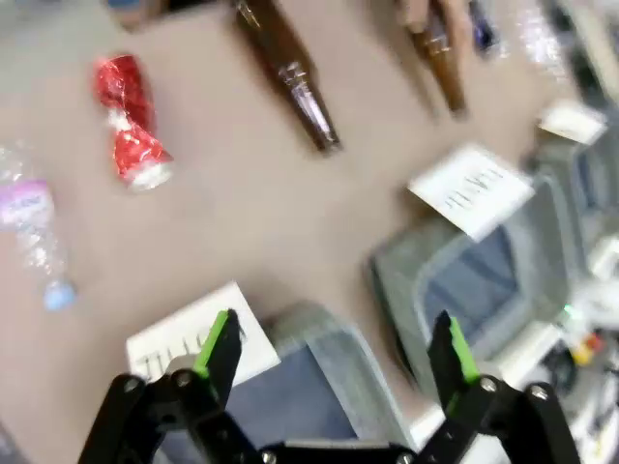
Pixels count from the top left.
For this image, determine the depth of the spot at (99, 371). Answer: ~0.309 metres
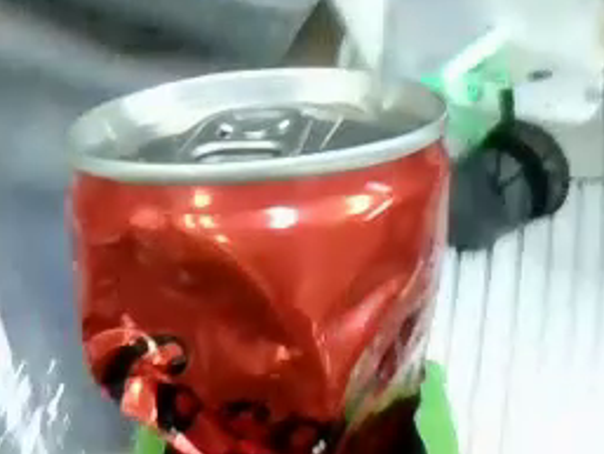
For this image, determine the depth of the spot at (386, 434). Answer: ~0.122 metres
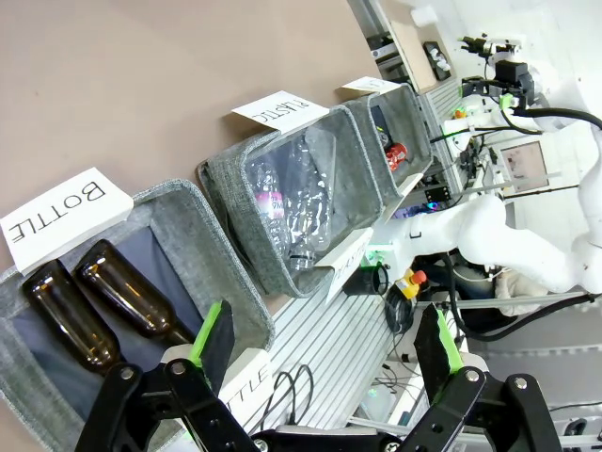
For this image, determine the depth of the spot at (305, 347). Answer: ~0.766 metres
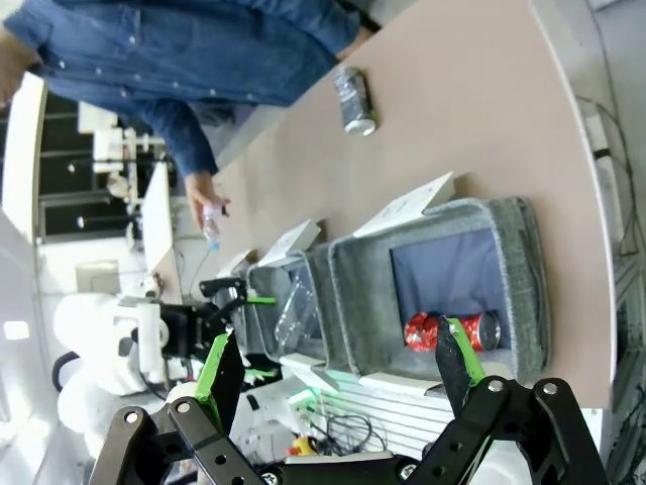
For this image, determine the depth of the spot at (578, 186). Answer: ~0.332 metres
